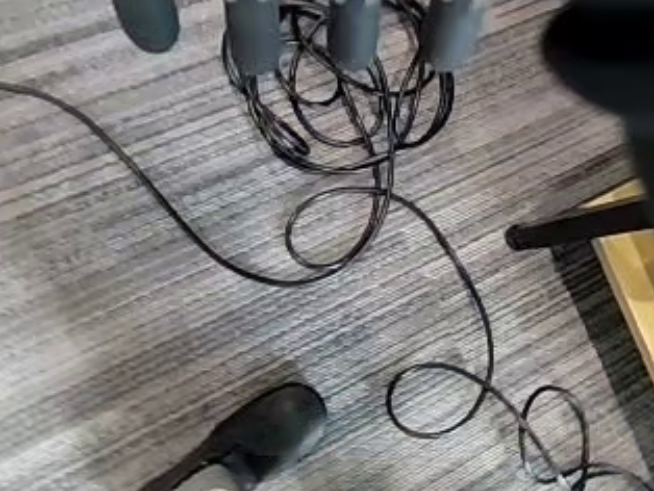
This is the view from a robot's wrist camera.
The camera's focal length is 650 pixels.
Input: I'd like the distance from the camera to point (x=388, y=1). (Unit: centimeters)
Output: That's 67.2 cm.
Input: What's the length of the vector from point (x=623, y=444) to point (x=388, y=1), in centimeters?
Output: Around 53.1 cm.
Input: How far back from the lens is point (x=157, y=184), in centimeters?
Output: It's roughly 58.1 cm from the lens.
